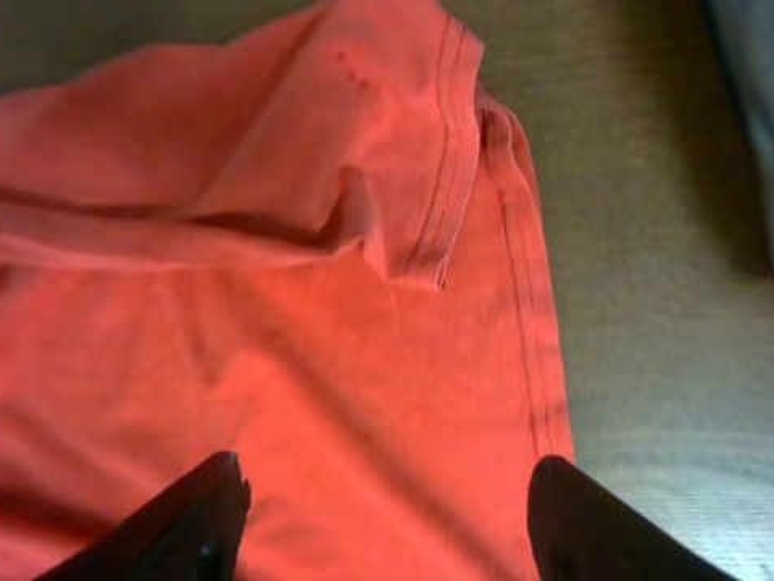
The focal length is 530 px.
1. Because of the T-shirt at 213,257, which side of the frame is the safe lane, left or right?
right
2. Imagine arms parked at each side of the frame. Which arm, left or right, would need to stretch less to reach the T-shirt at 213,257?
left
